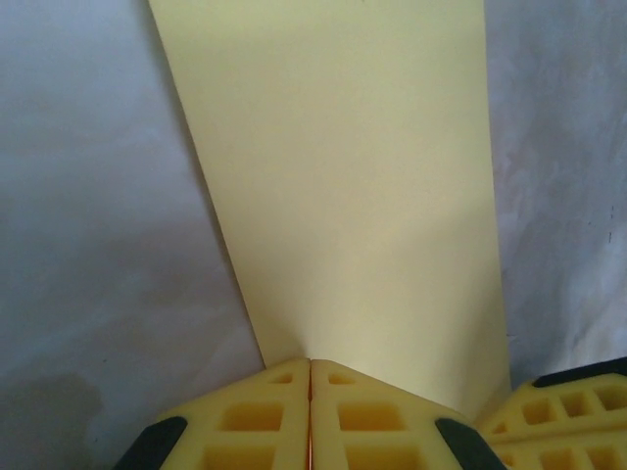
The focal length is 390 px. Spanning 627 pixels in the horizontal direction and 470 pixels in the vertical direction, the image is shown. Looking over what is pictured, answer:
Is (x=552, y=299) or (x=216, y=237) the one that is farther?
(x=552, y=299)

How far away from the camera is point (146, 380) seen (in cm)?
7.4

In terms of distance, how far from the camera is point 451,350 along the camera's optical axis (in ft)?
0.435

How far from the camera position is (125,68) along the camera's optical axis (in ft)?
0.216

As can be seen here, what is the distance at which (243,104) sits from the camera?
0.259ft

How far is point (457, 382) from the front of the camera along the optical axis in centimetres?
13.8

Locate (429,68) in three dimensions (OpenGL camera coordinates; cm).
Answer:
(3.5, 4.9, -11.1)

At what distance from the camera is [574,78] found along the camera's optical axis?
167 millimetres

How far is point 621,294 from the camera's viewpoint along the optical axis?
0.774 ft

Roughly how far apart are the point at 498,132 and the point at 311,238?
0.288ft

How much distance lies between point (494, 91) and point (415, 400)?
0.362ft

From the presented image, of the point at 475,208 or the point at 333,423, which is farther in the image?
the point at 475,208

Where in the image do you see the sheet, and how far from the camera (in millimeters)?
[352, 196], 99 millimeters

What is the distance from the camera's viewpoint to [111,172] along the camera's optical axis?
0.218 ft

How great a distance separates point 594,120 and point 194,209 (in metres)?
0.200

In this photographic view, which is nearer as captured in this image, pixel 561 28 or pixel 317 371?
pixel 317 371

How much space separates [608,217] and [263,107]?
8.56 inches

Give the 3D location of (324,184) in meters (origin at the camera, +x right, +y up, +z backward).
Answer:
(0.004, 0.013, -0.094)
